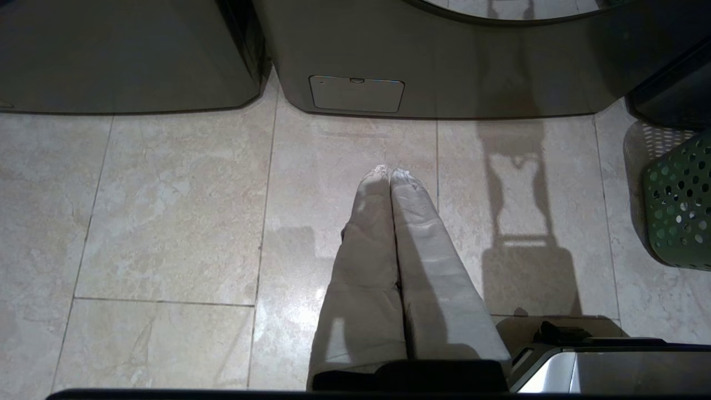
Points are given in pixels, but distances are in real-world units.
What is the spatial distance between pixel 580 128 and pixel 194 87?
760 mm

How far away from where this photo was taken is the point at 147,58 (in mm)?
570

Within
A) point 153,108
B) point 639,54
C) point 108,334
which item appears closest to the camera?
point 639,54

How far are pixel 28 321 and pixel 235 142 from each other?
49.4 centimetres

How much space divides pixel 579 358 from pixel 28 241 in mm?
929

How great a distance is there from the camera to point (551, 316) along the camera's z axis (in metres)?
0.660

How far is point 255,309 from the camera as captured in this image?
66.2 centimetres

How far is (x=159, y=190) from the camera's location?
2.343 ft

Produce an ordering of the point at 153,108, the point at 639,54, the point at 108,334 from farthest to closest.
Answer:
the point at 153,108 → the point at 108,334 → the point at 639,54

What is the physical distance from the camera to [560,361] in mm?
413

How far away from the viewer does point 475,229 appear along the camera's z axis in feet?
2.289

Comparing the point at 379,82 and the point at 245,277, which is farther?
the point at 245,277

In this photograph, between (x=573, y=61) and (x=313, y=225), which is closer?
(x=573, y=61)

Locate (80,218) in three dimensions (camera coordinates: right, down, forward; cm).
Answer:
(-53.0, 3.4, 70.2)

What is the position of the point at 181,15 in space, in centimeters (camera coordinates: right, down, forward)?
(-23.3, -24.9, 49.0)

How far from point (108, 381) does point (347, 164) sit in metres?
0.581

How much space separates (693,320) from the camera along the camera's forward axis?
65.5 cm

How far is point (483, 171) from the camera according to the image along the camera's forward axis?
0.726 m

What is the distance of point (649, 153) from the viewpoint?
73.5 cm

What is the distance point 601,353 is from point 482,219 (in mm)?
321

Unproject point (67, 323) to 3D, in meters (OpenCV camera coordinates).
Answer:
(-0.521, 0.223, 0.656)

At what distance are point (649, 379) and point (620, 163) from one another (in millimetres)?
467

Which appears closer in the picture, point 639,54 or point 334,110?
point 639,54
